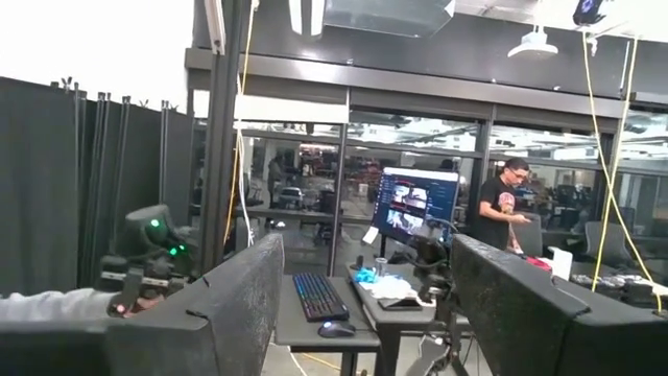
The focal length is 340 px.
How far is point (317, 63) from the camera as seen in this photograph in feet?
10.63

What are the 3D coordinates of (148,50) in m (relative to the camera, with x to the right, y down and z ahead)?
(-1.586, -1.131, 2.759)

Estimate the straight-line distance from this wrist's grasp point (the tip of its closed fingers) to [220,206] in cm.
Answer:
51.8

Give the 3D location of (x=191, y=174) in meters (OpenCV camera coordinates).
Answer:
(-1.314, -0.112, 2.963)

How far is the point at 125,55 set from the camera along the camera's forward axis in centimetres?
256.1

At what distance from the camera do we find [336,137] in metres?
3.47

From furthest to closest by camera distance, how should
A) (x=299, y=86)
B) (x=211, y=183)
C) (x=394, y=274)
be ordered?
(x=299, y=86) > (x=394, y=274) > (x=211, y=183)

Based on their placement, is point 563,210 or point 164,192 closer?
point 164,192

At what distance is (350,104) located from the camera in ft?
11.18

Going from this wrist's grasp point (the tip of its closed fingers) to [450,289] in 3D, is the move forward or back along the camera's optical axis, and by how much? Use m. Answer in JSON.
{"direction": "forward", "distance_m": 0.547}

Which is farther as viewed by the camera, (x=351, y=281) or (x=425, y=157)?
(x=425, y=157)

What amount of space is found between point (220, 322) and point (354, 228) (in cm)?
352.5

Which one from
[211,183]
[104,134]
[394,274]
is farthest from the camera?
[104,134]

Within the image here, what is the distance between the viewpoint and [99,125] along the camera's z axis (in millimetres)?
2195

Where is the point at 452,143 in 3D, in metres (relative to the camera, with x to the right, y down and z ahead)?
(1.233, -0.485, 3.719)

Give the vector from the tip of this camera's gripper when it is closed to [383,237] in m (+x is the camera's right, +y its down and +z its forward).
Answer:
(0.200, 0.226, 1.544)

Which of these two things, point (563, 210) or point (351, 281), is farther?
point (563, 210)

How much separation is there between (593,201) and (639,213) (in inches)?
20.49

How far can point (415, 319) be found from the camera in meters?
1.14

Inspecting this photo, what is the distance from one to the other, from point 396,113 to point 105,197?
266.2cm

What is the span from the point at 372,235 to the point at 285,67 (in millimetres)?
2205

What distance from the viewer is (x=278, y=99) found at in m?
3.25

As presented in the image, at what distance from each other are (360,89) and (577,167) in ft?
8.81

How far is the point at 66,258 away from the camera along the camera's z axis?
79.19 inches

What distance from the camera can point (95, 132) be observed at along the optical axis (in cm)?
219.1

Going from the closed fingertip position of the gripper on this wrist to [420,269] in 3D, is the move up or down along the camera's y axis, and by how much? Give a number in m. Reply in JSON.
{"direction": "down", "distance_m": 0.165}

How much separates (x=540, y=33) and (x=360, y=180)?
204.4 centimetres
